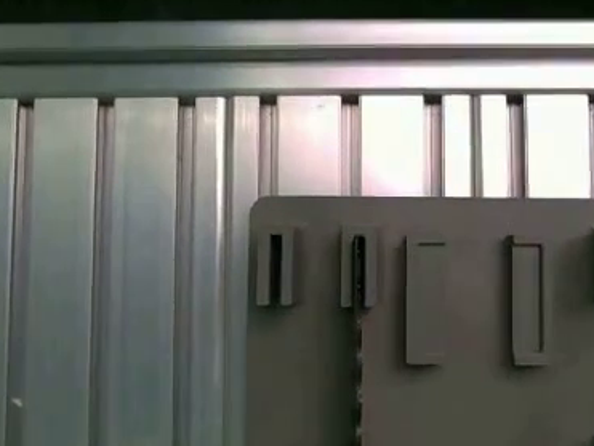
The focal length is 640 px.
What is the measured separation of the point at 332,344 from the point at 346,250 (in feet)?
0.16

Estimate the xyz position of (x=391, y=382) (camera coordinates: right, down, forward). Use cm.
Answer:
(4.3, 7.3, 28.7)

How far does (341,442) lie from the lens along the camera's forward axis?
28.9 centimetres

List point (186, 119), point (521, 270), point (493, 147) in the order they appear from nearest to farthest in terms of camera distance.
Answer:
point (521, 270), point (493, 147), point (186, 119)

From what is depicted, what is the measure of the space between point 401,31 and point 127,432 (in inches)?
9.03

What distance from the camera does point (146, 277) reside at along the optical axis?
30.9 cm

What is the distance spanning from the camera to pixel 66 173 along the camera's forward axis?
12.48 inches

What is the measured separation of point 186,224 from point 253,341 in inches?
2.52

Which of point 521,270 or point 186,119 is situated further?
point 186,119

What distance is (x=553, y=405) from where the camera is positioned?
277 millimetres

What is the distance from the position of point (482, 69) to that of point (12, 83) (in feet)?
0.75

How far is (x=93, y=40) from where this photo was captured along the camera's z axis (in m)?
0.32

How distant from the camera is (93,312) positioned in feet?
1.02

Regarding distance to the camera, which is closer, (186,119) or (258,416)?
(258,416)

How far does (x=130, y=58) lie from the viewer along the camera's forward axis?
319 millimetres

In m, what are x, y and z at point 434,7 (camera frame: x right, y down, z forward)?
(0.248, -0.389, 1.113)

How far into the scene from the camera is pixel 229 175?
30.9 centimetres
